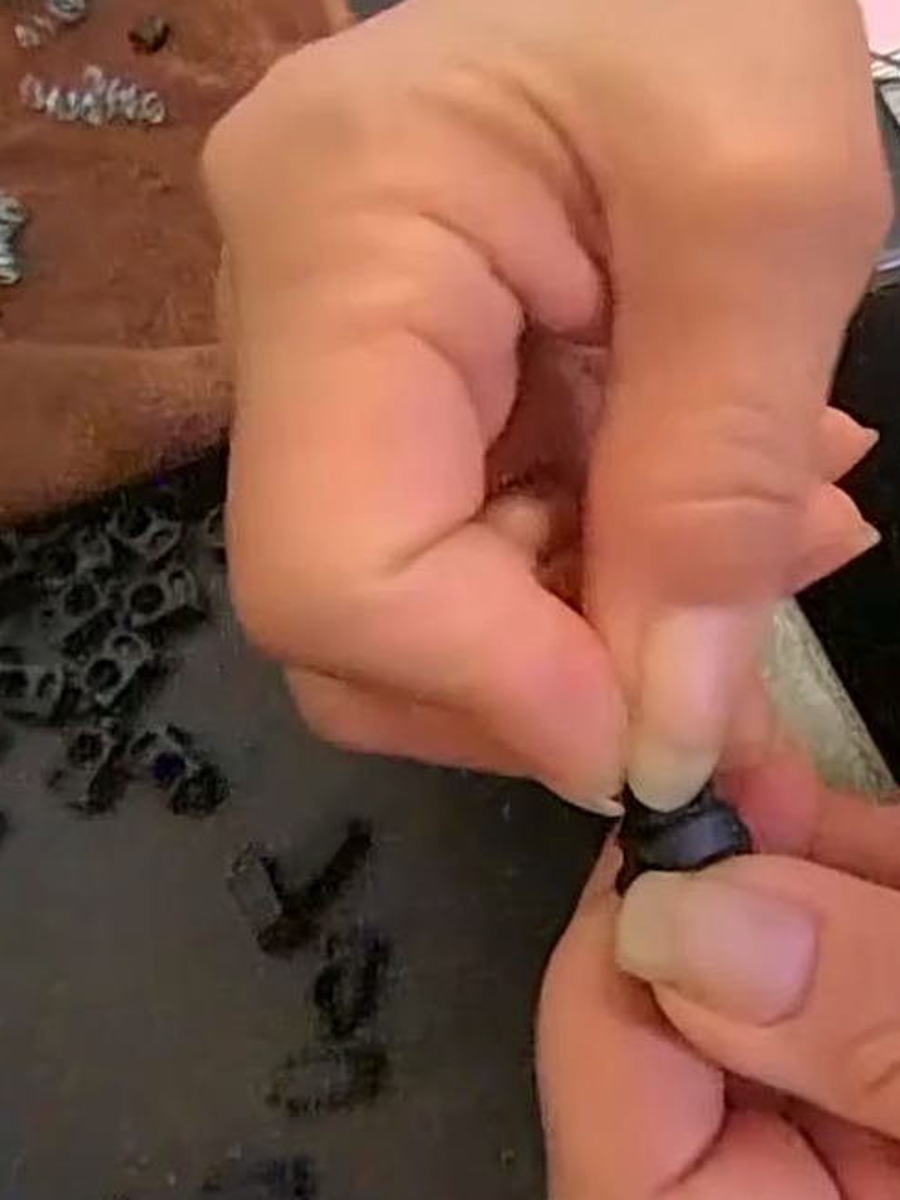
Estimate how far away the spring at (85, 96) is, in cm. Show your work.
Endpoints: (22, 97), (160, 96)
Physical size: about 3.0 cm
Apparent size = sqrt((160 - 22)^2 + (97 - 96)^2) = 138 px
Focal length: about 1170 px
Distance from the camera = focal length * physical size / apparent size = 1170 * 3.0 / 138 = 25.4 cm
